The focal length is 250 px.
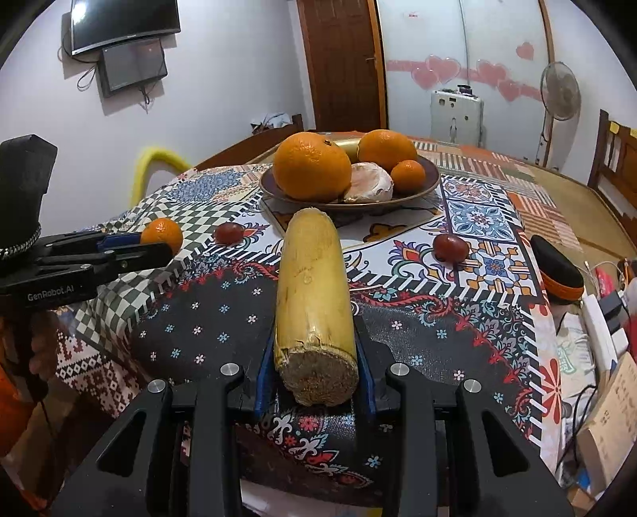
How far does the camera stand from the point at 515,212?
19.5 cm

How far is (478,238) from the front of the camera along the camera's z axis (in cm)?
17.4

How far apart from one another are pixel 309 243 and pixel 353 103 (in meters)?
2.831

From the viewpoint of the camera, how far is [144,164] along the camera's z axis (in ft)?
3.455

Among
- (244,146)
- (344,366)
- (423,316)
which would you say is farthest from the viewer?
(244,146)

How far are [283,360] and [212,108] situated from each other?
186.7 cm

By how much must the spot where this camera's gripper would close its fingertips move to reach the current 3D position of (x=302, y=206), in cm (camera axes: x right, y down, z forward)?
(-0.8, -8.3, 6.5)

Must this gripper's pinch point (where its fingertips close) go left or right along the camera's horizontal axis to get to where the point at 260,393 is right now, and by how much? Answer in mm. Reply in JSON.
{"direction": "left", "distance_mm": 17}

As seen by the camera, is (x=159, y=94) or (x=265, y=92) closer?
(x=159, y=94)

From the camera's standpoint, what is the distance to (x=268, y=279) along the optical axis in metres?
0.166

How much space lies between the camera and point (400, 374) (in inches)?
2.83

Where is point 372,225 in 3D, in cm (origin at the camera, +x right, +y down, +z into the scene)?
(5.2, -3.3, 20.4)

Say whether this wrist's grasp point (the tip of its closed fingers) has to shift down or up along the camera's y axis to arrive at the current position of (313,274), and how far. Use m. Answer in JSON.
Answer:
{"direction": "up", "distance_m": 0.032}

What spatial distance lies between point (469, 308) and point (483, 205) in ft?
0.499

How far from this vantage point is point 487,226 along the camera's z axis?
0.184m

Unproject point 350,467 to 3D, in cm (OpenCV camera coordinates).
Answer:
(1.6, 8.5, 7.5)

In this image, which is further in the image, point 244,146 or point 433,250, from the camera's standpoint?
point 244,146

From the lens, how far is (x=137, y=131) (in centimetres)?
95.4

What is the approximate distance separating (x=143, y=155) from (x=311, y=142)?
1.374 meters

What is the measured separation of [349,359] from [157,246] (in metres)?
0.147

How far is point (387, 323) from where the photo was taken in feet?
0.425

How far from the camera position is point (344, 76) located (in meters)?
2.098

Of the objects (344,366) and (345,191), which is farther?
(345,191)

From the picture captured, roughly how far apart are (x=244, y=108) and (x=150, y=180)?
103.8 cm

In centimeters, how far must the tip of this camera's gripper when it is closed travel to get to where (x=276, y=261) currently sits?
6.9

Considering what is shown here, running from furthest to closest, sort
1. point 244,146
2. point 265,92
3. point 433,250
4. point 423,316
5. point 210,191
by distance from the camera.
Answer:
point 265,92 → point 244,146 → point 210,191 → point 433,250 → point 423,316

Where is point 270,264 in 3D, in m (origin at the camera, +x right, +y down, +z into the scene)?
(-0.030, 0.001, 0.178)
